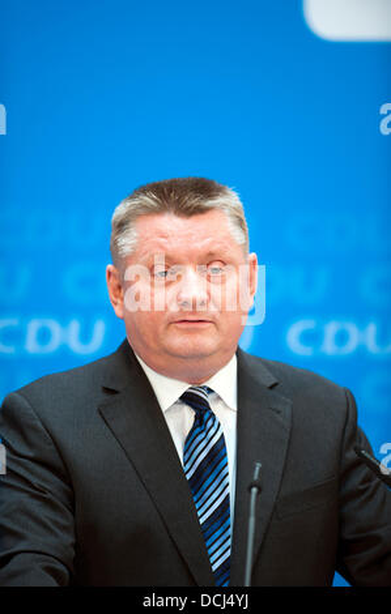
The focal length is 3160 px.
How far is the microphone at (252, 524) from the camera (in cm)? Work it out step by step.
Opposite edges: (257, 462), (248, 586)
Physical size across the line of sight ≈ 13.4 cm
Size in the image = √((257 − 248)² + (586 − 462)²) = 124 px
Depth = focal length × physical size ÷ size in the image = 3160 × 13.4 ÷ 124 = 341.5 cm
